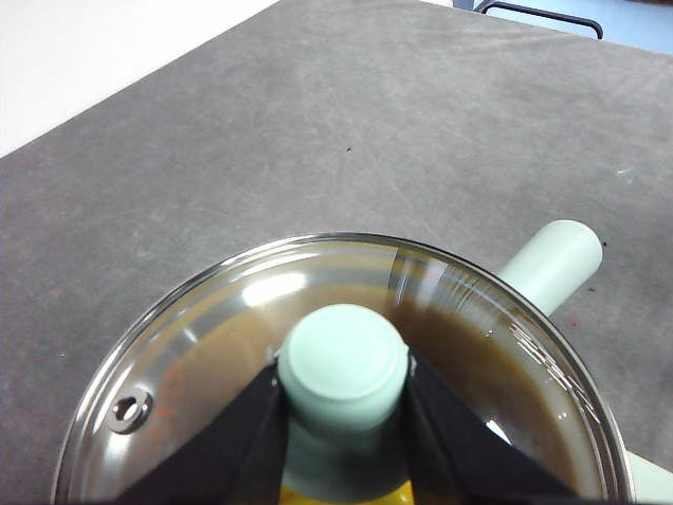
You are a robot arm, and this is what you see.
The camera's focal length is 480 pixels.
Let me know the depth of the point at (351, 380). 96 mm, roughly.
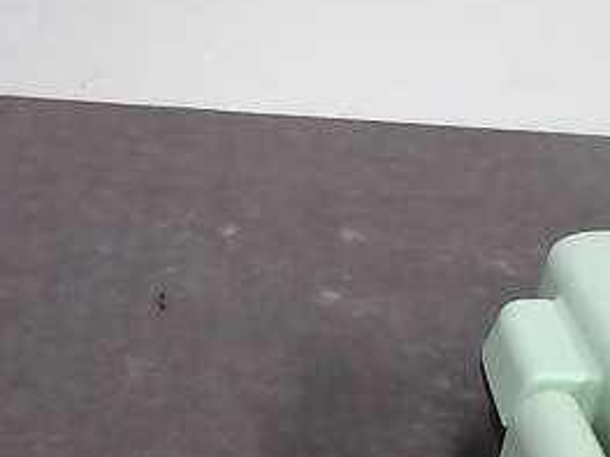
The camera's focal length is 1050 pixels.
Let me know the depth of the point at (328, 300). 491 mm, roughly.
